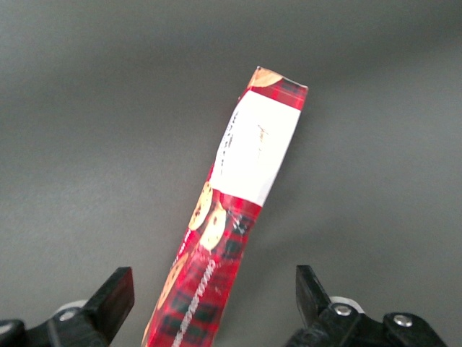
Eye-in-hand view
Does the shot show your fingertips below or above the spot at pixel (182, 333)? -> above
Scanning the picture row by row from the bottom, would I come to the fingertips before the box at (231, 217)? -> yes
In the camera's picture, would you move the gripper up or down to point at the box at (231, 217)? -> up
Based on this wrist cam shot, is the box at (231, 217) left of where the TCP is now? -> no
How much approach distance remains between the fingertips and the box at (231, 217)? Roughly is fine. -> 0.04 m
